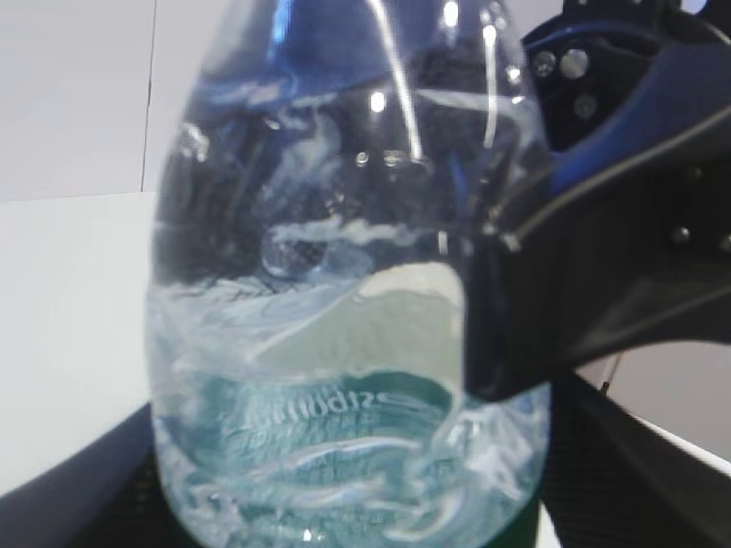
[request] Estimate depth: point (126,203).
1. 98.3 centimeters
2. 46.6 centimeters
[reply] 1. 98.3 centimeters
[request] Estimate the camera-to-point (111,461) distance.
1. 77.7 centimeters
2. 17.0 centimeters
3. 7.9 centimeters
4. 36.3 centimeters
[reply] 3. 7.9 centimeters
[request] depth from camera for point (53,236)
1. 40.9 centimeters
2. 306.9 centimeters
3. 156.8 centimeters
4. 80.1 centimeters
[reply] 4. 80.1 centimeters
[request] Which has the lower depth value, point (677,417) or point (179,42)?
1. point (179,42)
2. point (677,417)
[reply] 1. point (179,42)
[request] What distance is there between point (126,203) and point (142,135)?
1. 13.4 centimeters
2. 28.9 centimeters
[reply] 1. 13.4 centimeters
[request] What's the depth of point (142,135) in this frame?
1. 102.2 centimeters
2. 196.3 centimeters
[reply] 1. 102.2 centimeters
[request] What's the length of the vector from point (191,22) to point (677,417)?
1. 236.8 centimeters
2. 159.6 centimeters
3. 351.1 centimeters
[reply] 2. 159.6 centimeters
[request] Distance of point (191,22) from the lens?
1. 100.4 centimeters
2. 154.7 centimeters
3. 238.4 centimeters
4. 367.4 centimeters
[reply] 1. 100.4 centimeters
